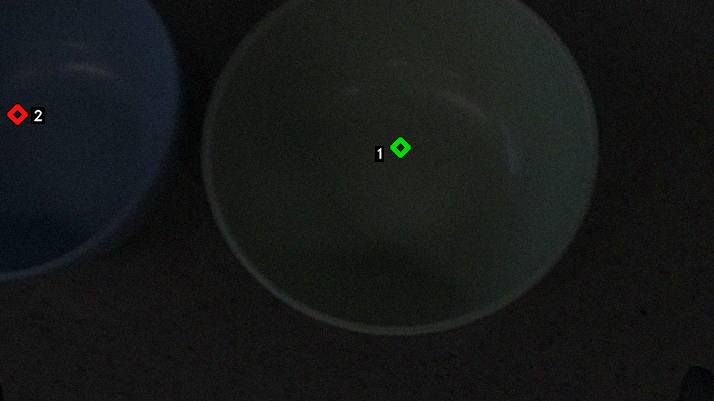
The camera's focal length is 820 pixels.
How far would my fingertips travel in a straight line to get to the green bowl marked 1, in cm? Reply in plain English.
Distance from the fingertips to the green bowl marked 1: 23.7 cm.
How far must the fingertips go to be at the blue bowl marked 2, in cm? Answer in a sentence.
The blue bowl marked 2 is located 28.9 cm from the end effector's fingertips.
